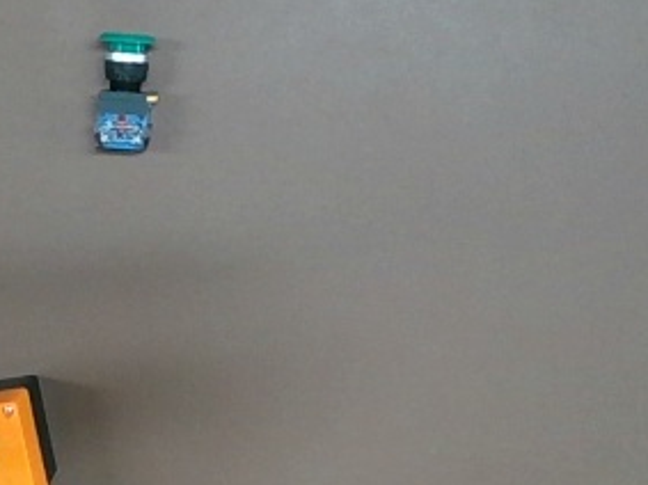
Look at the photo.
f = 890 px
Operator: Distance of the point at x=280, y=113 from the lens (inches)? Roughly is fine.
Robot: 24
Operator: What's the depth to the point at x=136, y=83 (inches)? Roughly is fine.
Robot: 23
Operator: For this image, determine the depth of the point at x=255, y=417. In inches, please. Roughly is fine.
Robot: 25
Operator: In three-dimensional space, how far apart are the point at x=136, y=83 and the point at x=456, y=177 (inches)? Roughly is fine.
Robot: 9
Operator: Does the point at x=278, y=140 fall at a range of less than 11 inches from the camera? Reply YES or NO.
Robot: NO.
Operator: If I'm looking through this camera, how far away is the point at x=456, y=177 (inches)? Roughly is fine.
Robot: 25
